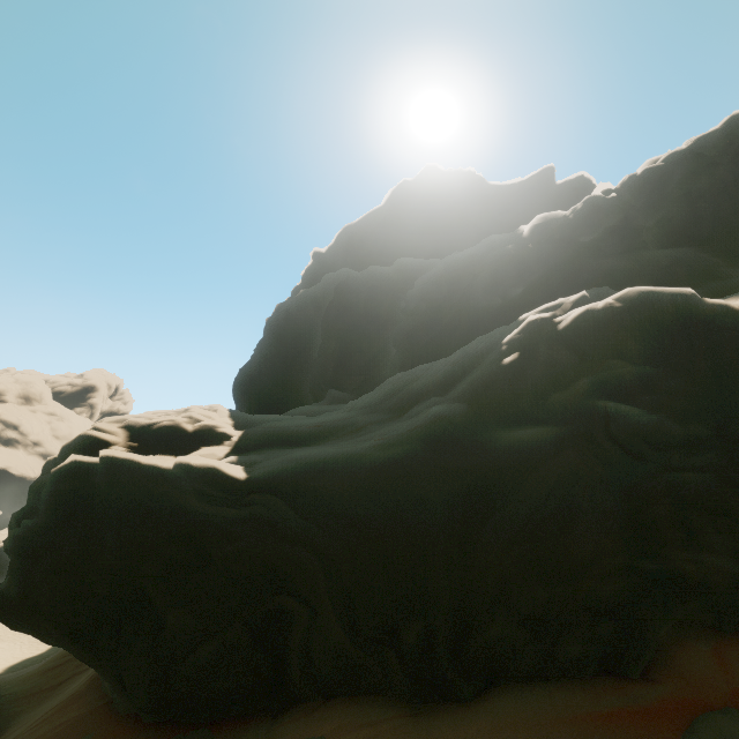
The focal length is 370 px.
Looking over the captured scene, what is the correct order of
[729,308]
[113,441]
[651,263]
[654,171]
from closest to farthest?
[729,308], [113,441], [651,263], [654,171]

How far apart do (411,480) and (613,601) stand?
5049mm

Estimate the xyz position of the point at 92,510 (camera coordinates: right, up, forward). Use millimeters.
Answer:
(-8192, -4190, 10945)

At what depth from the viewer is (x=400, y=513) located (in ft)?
27.0

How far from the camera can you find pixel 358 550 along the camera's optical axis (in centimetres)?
891

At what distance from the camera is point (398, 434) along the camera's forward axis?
32.4ft

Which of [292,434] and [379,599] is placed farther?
[292,434]

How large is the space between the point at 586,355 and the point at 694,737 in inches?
331

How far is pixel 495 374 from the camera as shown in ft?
35.7

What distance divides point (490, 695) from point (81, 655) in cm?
1176

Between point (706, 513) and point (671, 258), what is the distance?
43.2 feet

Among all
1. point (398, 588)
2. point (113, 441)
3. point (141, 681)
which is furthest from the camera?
point (113, 441)

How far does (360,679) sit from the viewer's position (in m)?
9.38

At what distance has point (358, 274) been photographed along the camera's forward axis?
31156 millimetres

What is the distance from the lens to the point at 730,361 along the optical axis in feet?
27.6

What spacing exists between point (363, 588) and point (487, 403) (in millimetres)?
5818

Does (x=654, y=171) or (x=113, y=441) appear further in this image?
(x=654, y=171)

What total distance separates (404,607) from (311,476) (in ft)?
11.8

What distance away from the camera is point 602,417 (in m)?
8.67

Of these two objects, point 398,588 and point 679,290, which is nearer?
point 398,588

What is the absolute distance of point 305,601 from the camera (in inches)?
410

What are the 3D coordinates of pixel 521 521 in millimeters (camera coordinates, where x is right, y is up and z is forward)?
(3644, -3644, 8867)

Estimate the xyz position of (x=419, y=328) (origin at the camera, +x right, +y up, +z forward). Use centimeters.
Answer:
(336, 274, 2473)
